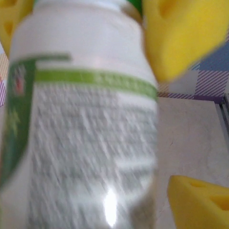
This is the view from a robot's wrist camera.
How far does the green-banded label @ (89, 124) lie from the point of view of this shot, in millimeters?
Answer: 45
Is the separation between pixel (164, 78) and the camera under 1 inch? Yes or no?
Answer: no
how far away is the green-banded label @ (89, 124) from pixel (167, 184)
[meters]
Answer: 0.349
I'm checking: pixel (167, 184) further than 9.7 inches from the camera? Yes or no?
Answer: yes
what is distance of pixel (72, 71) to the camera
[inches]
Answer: 1.8
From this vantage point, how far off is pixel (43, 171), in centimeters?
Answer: 4.3
